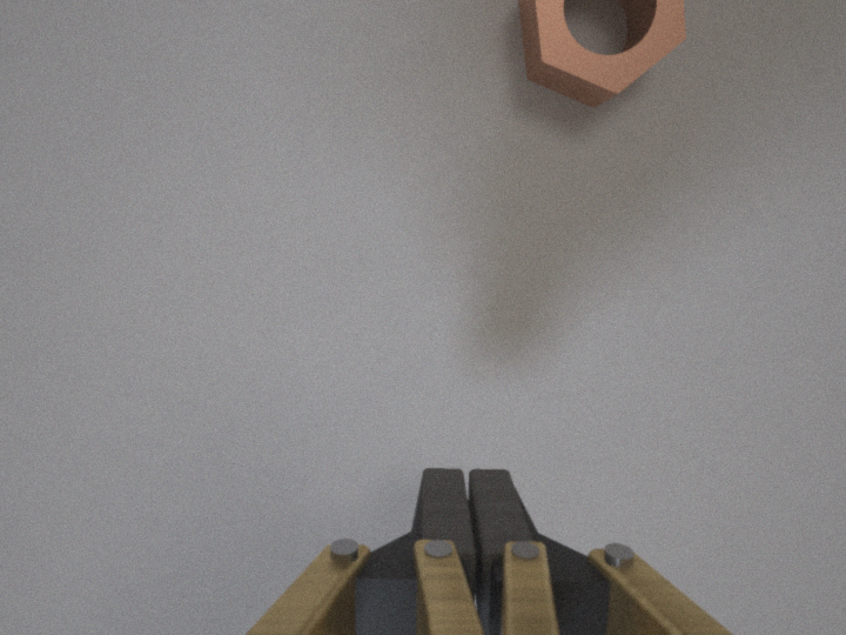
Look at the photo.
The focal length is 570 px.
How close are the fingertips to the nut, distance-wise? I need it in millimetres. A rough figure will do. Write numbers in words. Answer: One hundred millimetres
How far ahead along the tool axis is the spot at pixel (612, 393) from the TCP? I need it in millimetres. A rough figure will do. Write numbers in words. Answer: Thirty-four millimetres
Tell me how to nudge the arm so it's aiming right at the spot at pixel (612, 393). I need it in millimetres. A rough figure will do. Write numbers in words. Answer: Forty-three millimetres right and fourteen millimetres up
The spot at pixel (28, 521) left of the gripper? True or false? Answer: True
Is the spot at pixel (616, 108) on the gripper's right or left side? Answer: Right
